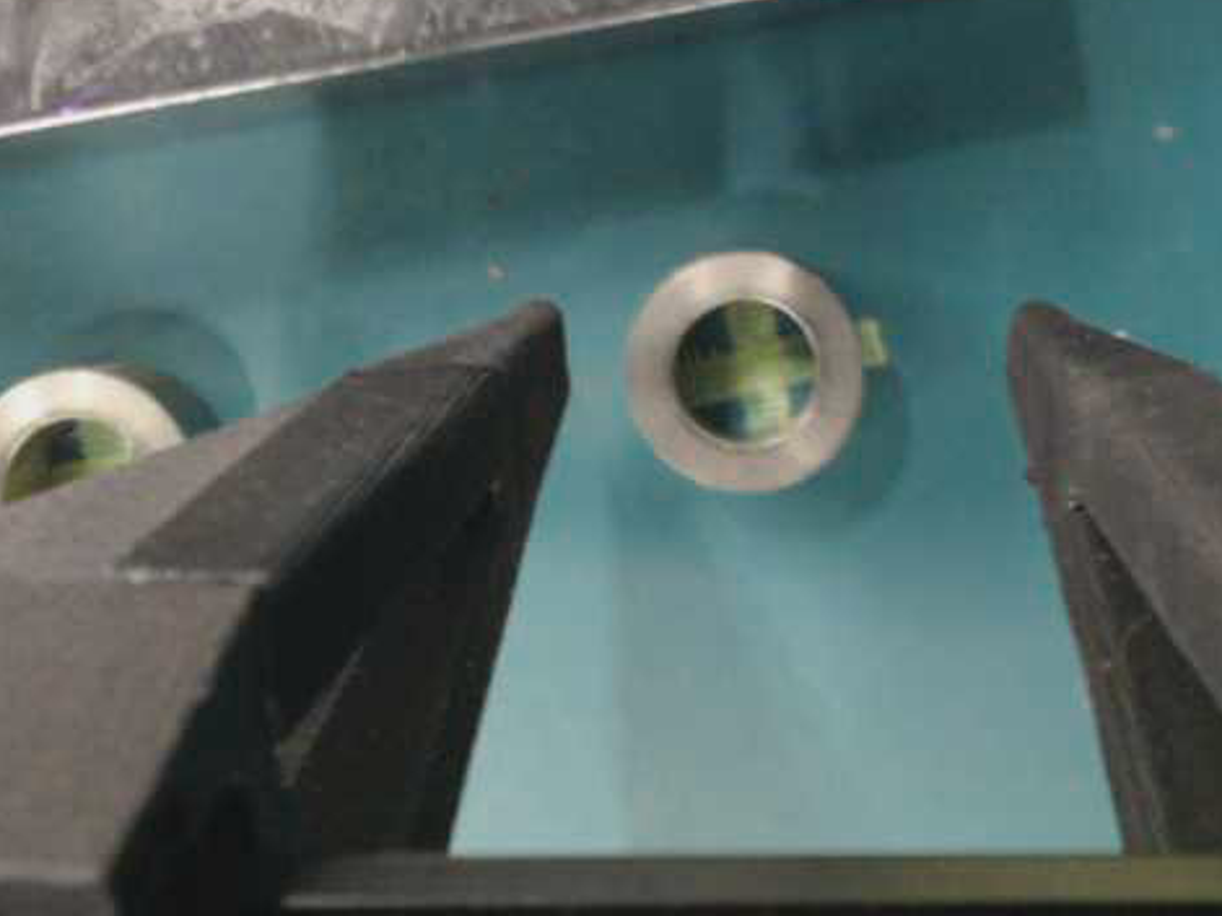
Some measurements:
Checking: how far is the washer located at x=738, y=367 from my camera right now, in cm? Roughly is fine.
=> 18
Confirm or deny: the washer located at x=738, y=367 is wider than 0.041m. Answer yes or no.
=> no
